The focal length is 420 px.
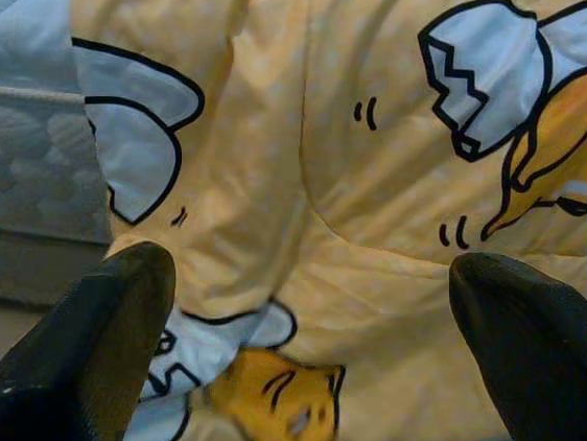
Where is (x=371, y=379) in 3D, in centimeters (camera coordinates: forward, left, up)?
(40.1, -7.4, -15.1)

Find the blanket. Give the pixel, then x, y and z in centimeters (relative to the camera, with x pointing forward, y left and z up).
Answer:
(365, 189), at (37.0, -6.2, 2.6)

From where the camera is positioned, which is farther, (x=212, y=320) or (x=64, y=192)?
(x=64, y=192)

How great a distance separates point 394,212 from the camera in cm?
36.8

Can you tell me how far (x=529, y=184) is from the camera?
338 mm

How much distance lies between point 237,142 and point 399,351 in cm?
23.9

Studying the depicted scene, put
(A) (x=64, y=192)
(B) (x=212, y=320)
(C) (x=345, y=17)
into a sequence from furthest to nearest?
(A) (x=64, y=192) → (B) (x=212, y=320) → (C) (x=345, y=17)

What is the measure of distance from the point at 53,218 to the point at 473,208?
0.48 m

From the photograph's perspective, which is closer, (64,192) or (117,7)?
(117,7)

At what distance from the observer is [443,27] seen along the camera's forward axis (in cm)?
30.8

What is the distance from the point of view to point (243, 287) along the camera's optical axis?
0.38m

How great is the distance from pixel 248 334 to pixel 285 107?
8.05 inches

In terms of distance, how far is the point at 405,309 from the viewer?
375 millimetres

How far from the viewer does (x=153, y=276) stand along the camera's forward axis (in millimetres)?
88

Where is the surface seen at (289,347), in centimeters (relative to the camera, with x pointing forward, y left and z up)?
(39.2, 0.4, -11.8)

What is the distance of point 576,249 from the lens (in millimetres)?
387

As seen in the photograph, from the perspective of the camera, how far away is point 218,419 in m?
0.40

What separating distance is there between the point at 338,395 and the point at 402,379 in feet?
0.20
